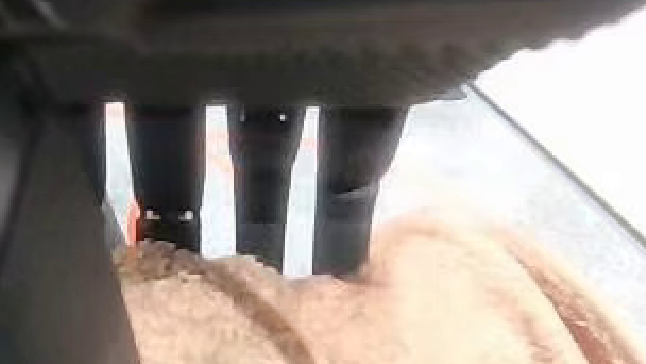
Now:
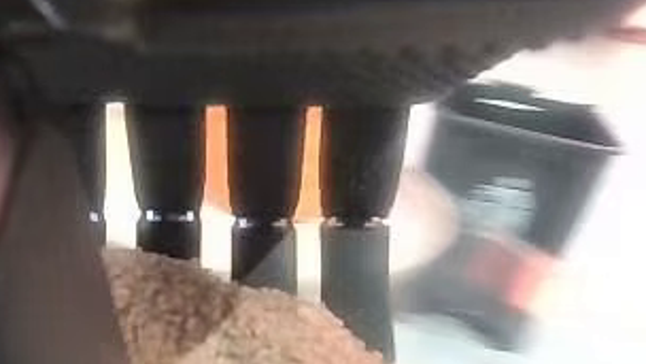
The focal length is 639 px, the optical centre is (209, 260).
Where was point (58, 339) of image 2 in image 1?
moved
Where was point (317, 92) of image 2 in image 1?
on the gripper
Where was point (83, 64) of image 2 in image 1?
on the gripper
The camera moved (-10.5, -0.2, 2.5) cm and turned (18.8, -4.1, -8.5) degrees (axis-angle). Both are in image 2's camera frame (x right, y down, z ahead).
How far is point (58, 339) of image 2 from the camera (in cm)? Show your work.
In image 1: it moved, so can't triangulate
Depth ≈ 5.7 cm
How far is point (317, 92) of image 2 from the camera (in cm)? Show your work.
In image 1: it moves with the camera, so can't triangulate
Depth ≈ 8.1 cm
